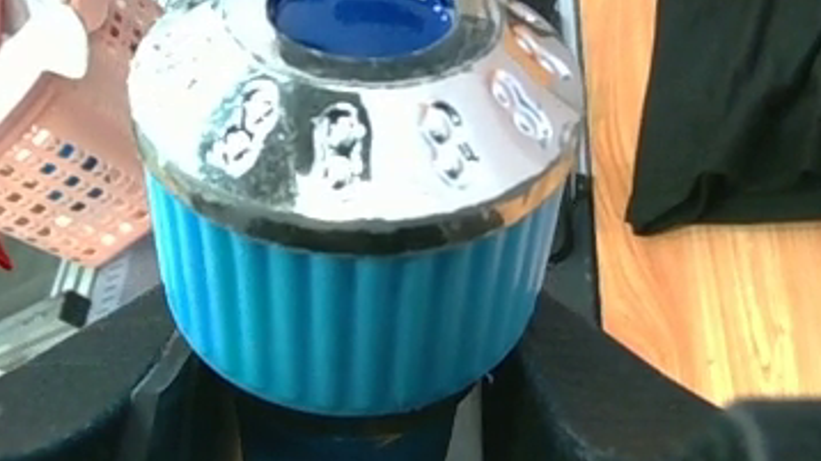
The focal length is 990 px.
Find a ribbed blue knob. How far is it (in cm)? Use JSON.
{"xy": [354, 92], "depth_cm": 7.7}
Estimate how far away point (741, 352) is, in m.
0.445
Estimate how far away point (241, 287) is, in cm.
8.0
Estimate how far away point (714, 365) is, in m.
0.451
